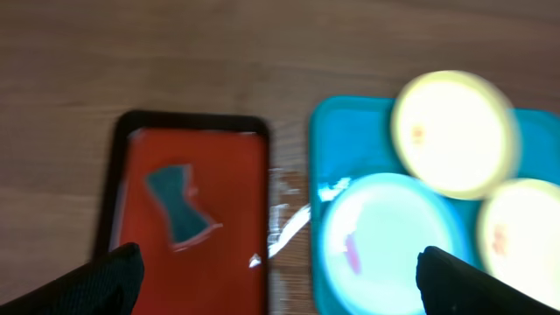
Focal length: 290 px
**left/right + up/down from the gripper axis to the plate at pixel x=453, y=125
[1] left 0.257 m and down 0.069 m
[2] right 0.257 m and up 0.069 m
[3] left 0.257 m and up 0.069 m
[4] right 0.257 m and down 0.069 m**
[4] right 0.257 m and down 0.069 m

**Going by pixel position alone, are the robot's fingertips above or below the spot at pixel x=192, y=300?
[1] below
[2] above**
[2] above

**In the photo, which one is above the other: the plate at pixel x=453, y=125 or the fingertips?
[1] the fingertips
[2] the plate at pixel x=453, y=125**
[2] the plate at pixel x=453, y=125

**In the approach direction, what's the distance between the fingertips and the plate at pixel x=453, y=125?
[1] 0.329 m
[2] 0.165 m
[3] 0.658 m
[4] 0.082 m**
[1] 0.329 m

